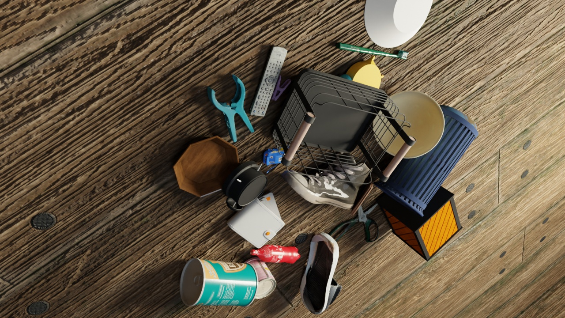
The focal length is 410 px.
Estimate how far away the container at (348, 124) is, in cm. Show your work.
Opposite edges: (282, 109), (409, 149)
Physical size across the view: about 25.6 cm
Size in the image = sqrt((409 - 282)^2 + (149 - 109)^2) = 133 px
Distance from the camera = focal length * physical size / size in the image = 410 * 25.6 / 133 = 78.9 cm
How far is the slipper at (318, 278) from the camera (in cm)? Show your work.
Opposite edges: (332, 237), (314, 313)
Physical size across the view: about 21.1 cm
Size in the image = sqrt((332 - 314)^2 + (313 - 237)^2) = 78 px
Distance from the camera = focal length * physical size / size in the image = 410 * 21.1 / 78 = 110.9 cm
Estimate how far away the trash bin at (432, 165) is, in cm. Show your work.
Opposite edges: (459, 110), (397, 201)
Physical size across the view: about 26.8 cm
Size in the image = sqrt((459 - 397)^2 + (201 - 110)^2) = 110 px
Distance from the camera = focal length * physical size / size in the image = 410 * 26.8 / 110 = 99.9 cm
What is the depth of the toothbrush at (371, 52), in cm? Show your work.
Opposite edges: (336, 45), (407, 55)
Physical size across the view: about 14.8 cm
Size in the image = sqrt((407 - 336)^2 + (55 - 45)^2) = 72 px
Distance from the camera = focal length * physical size / size in the image = 410 * 14.8 / 72 = 84.3 cm
